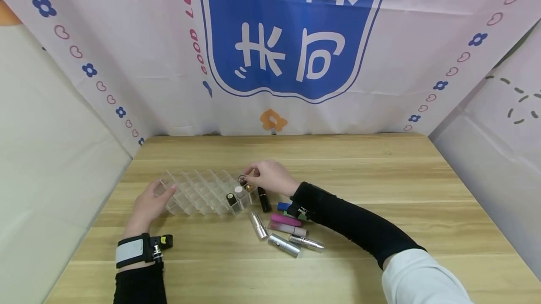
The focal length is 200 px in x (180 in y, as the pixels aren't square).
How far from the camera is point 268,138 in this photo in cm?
70.6

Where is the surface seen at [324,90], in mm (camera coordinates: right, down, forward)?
(134, -195, 576)

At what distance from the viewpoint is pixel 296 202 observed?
41.9 cm

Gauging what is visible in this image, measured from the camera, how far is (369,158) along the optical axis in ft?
2.119

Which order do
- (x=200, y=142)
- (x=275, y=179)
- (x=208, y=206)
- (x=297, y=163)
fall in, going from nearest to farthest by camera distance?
(x=275, y=179) → (x=208, y=206) → (x=297, y=163) → (x=200, y=142)

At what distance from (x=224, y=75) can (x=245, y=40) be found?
110 millimetres

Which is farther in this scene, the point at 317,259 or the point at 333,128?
the point at 333,128

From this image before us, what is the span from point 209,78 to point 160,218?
0.426 m

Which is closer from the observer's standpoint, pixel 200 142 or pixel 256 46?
pixel 256 46

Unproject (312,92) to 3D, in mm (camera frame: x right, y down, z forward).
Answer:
(99, -188, 574)

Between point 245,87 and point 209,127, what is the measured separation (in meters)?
0.242

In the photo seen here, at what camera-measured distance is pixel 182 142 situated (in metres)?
0.681

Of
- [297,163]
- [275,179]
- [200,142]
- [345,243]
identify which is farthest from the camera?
[200,142]

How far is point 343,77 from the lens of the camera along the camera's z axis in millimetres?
556

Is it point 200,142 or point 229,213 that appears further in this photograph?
point 200,142

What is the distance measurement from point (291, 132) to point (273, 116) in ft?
0.324

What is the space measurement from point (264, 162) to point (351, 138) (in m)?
0.402

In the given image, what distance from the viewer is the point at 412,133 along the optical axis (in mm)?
745

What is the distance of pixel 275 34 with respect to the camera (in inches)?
16.68

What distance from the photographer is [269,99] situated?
59.8 centimetres

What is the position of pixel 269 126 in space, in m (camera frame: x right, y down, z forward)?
(-0.025, -0.099, 0.705)

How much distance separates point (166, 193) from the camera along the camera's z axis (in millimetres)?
474

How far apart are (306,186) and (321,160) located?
0.735 ft
